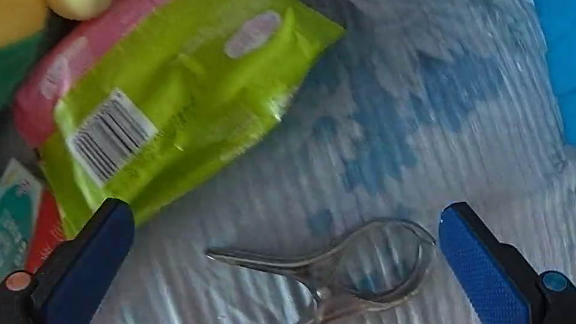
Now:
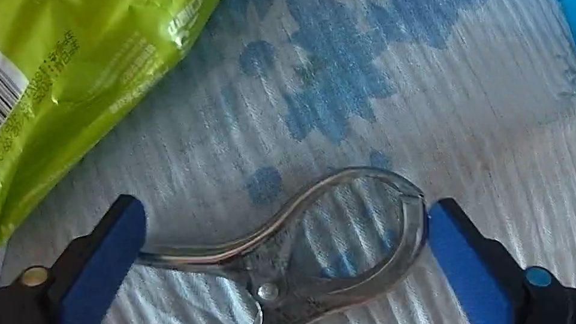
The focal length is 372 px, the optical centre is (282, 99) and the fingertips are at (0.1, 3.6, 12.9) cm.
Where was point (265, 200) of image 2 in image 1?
[320, 233]
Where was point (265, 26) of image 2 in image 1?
[333, 104]
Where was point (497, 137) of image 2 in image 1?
[489, 203]
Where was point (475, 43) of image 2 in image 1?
[484, 130]
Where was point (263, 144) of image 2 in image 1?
[323, 193]
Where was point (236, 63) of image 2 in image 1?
[309, 130]
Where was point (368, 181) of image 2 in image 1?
[393, 227]
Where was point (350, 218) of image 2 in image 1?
[377, 251]
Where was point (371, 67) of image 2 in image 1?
[405, 143]
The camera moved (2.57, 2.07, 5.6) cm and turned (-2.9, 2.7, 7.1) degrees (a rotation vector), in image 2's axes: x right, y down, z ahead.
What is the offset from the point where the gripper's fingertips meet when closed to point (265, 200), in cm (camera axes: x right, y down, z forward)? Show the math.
Same point in image 1: (320, 233)
Lens distortion: small
With the camera's turn undone = (320, 233) rotated by (2.9, -2.7, -7.1) degrees = (317, 207)
Shift in x = 317 - 265 = 52 px
Pixels from centre = 317 - 282 = 35 px
Depth = (focal length × move right - pixels from centre × move ahead) / shift = (372 × 2.57 - 35 × 5.6) / 52 = (956.04 - 196) / 52 = 760.04 / 52 = 14.6 cm
Right of the camera = (x - centre x) × depth / focal length = (265 - 282) × 14.6 / 372 = -0.7 cm
Down from the camera = (y - centre y) × depth / focal length = (200 - 99) × 14.6 / 372 = 4.0 cm
From the fingertips = (right, down, depth) - fingertips = (-0.7, 4.0, 14.6) - (0.1, 3.6, 12.9) = (-0.8, 0.4, 1.7) cm
Between the fingers? no
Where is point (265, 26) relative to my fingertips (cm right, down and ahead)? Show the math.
Same point in image 1: (333, 104)
Lens distortion: small
With the camera's turn undone = (333, 104) rotated by (2.9, -2.7, -7.1) degrees = (314, 80)
Shift in y = 80 - 26 = 54 px
Pixels from centre = 80 - 99 = -19 px
Depth = (focal length × move down - pixels from centre × move ahead) / shift = (372 × 2.07 - (-19) × 5.6) / 54 = (770.04 - (-106.4)) / 54 = 876.44 / 54 = 16.2 cm
Right of the camera = (x - centre x) × depth / focal length = (265 - 282) × 16.2 / 372 = -0.7 cm
Down from the camera = (y - centre y) × depth / focal length = (26 - 99) × 16.2 / 372 = -3.2 cm
From the fingertips = (right, down, depth) - fingertips = (-0.7, -3.2, 16.2) - (0.1, 3.6, 12.9) = (-0.8, -6.8, 3.3) cm
Between the fingers? no
